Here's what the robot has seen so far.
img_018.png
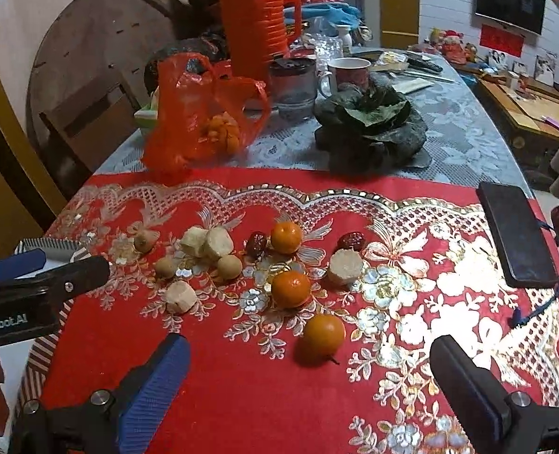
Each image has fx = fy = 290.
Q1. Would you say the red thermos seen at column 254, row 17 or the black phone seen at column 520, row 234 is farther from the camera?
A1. red thermos

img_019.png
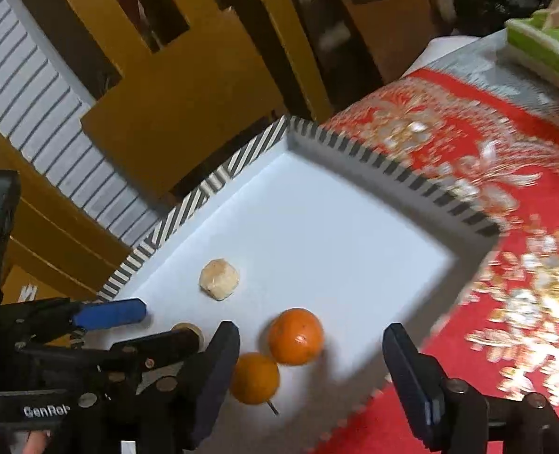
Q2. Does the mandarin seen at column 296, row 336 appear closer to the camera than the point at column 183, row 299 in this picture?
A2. Yes.

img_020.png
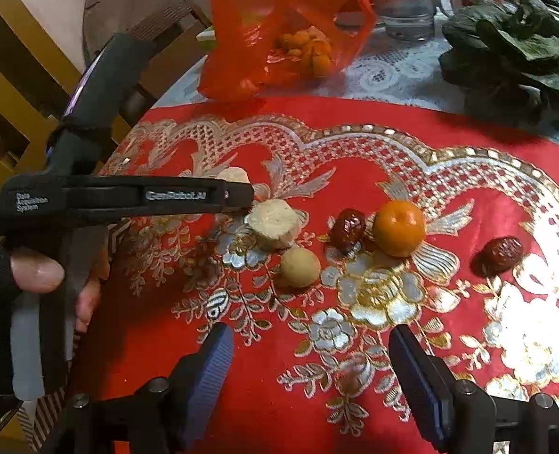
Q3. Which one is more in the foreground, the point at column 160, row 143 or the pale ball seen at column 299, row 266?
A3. pale ball seen at column 299, row 266

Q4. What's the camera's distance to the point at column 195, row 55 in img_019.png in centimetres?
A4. 50.6

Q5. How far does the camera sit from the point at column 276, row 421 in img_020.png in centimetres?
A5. 14.3

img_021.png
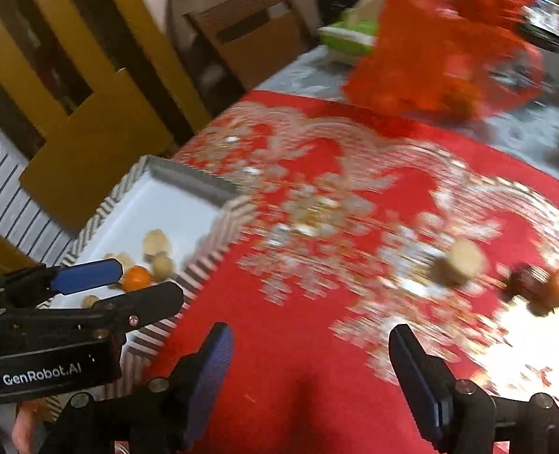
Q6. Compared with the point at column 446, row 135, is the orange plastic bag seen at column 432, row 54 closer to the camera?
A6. Yes.

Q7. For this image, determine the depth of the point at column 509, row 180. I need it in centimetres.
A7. 21.2

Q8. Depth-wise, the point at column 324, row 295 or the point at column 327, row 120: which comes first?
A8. point at column 324, row 295

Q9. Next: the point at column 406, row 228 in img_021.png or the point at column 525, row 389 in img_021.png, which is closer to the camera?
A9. point at column 525, row 389 in img_021.png

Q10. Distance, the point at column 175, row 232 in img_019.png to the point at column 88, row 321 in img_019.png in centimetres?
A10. 12.4

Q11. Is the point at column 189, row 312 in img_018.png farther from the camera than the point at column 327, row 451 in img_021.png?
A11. Yes.

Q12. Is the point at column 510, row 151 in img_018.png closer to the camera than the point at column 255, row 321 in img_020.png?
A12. No.

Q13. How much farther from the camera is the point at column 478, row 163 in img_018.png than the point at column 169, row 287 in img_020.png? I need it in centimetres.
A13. 13.9

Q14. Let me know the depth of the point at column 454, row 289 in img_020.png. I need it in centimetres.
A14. 14.2

